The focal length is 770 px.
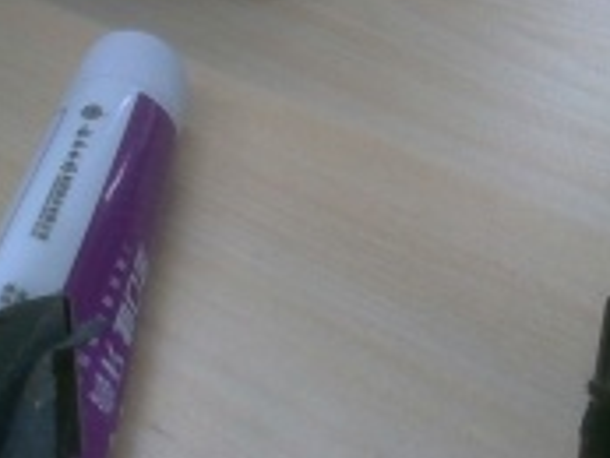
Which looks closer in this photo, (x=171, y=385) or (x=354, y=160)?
(x=171, y=385)

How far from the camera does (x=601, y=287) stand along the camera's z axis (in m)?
0.173

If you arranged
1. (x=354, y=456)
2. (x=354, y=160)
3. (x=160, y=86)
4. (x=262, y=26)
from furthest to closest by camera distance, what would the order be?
(x=262, y=26), (x=354, y=160), (x=160, y=86), (x=354, y=456)

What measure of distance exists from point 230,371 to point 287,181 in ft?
0.184

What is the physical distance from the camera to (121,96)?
0.169m

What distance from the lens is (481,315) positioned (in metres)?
0.168

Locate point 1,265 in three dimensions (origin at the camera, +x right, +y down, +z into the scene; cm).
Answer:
(-5.6, 0.7, 13.8)

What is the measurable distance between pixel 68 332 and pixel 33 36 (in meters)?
0.170

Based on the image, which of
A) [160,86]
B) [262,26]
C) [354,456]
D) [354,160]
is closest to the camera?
[354,456]

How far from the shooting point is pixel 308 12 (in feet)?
0.793

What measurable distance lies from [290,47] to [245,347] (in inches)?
4.07

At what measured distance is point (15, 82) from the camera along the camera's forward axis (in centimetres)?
22.2

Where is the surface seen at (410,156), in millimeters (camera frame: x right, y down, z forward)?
(27, -18, 200)

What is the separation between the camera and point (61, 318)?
90 millimetres

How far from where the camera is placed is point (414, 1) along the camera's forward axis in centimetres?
24.4

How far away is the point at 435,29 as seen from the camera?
0.235m

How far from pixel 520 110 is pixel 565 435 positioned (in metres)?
0.095

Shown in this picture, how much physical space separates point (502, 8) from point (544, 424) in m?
0.139

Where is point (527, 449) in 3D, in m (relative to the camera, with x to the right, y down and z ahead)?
(0.043, 0.043, 0.147)

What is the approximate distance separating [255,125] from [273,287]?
5.4 cm

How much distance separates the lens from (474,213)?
0.615 feet

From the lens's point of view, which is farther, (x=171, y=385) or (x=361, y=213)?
(x=361, y=213)

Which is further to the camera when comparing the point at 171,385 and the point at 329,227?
the point at 329,227
